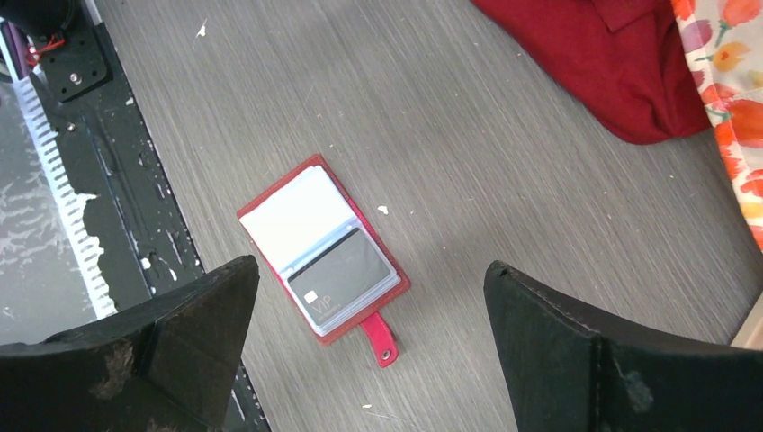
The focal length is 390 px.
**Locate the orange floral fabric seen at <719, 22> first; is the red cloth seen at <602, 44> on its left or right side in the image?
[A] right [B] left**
B

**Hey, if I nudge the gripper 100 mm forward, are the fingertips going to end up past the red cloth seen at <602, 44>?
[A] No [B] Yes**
A

